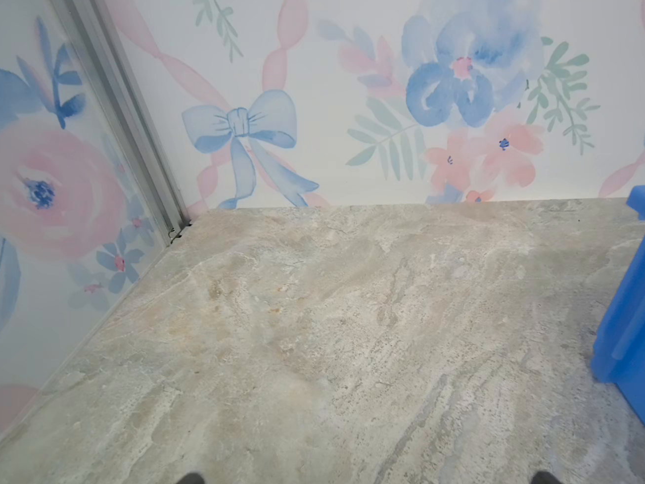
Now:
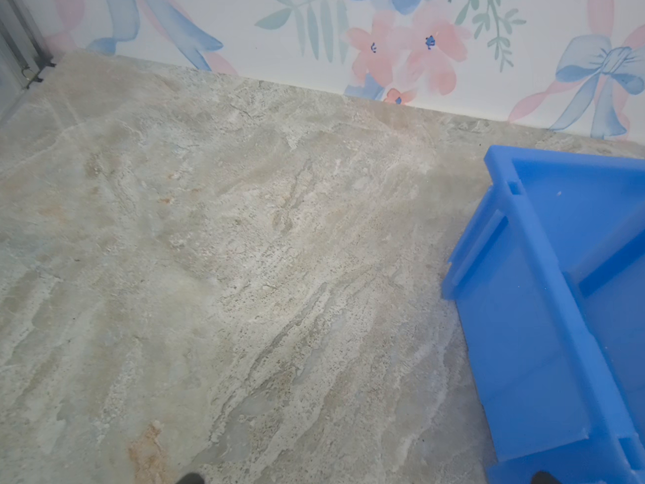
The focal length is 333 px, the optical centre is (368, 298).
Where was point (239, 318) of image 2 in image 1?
[353, 422]
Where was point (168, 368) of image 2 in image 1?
out of view
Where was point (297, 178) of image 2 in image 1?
[395, 276]
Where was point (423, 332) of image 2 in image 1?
[585, 427]
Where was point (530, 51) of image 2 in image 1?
[610, 129]
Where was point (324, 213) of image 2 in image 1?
[428, 304]
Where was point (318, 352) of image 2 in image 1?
[453, 460]
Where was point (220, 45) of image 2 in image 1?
[317, 186]
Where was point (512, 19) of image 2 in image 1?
[585, 106]
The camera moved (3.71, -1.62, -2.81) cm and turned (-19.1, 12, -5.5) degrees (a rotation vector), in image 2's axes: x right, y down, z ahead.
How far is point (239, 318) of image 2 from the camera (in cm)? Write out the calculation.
In image 1: (353, 422)
Lens distortion: small, but non-square pixels can throw off triangulation
Depth by eye: about 24.8 cm
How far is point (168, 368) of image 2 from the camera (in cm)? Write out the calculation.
In image 1: out of view, so can't triangulate
Depth by eye: about 22.3 cm
